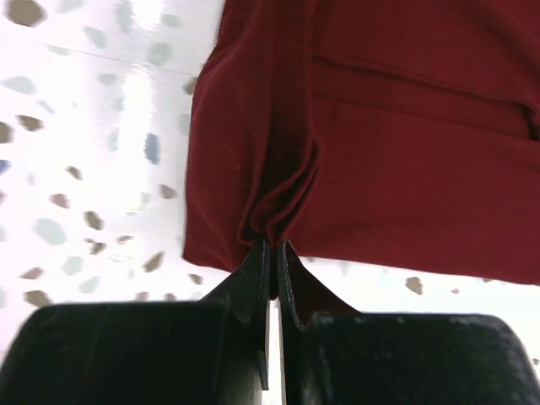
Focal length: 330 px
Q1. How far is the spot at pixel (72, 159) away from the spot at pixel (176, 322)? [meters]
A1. 0.212 meters

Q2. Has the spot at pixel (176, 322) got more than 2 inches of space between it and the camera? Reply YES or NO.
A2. NO

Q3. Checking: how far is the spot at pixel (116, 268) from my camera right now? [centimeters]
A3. 22.5 centimeters

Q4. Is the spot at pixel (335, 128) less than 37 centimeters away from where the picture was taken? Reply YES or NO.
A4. YES

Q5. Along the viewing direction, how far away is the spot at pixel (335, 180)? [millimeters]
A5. 223 millimeters

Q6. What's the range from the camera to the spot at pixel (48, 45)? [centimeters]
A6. 18.9 centimeters

